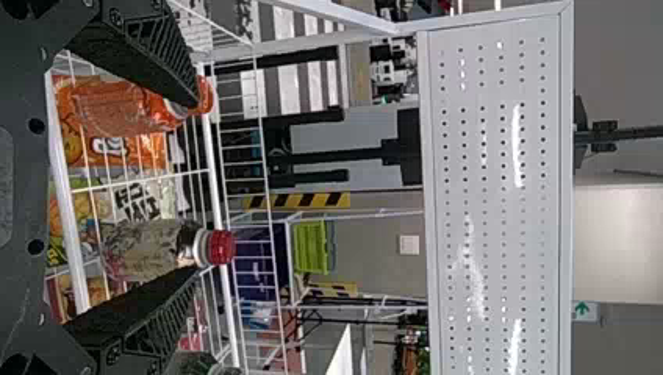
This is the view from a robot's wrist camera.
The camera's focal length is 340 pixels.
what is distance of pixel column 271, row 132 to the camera Maybe 92.4 in.
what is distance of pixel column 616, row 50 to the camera Maybe 93.5 in.
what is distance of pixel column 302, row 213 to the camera Maybe 86.6 in.
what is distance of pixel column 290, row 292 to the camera Maybe 77.7 in.
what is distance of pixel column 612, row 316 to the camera Maybe 99.6 in.
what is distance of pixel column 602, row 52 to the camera Maybe 98.0 in.
